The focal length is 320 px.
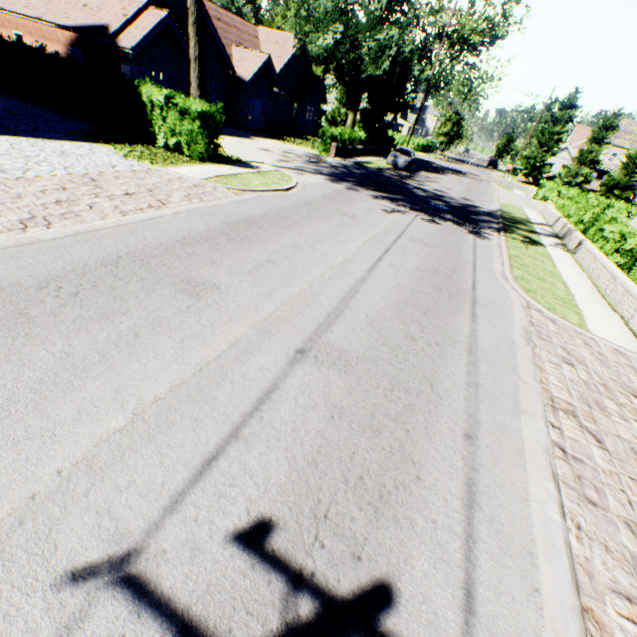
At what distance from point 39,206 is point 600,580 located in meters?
10.9

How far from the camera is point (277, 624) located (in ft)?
7.93

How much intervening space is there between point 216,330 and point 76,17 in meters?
23.9

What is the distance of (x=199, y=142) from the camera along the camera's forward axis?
42.7 feet

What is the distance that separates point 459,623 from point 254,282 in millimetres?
5645

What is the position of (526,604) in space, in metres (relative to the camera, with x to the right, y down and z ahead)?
(1.88, 2.60, 2.89)

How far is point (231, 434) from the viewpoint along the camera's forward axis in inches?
142

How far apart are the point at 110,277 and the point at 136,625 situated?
4.94 metres

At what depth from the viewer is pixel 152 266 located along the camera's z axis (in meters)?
6.12

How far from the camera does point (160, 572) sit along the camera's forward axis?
2.51m

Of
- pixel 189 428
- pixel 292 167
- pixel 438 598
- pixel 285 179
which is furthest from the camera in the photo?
pixel 292 167

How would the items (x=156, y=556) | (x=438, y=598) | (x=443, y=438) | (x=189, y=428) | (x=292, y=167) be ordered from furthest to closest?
(x=292, y=167), (x=443, y=438), (x=189, y=428), (x=438, y=598), (x=156, y=556)

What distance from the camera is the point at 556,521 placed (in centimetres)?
365

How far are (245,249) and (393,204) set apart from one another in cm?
1044

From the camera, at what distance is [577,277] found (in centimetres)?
1215

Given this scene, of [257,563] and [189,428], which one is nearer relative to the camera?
[257,563]

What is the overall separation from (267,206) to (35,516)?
981 cm

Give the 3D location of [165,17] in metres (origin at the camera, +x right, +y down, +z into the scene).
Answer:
(-8.30, -16.37, 17.31)

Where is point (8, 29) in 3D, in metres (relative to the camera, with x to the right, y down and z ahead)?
(-18.91, -17.63, 19.42)

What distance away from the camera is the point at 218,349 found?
185 inches

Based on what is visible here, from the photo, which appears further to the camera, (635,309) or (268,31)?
(268,31)

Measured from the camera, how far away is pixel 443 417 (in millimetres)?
4594

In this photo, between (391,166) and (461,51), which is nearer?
(391,166)
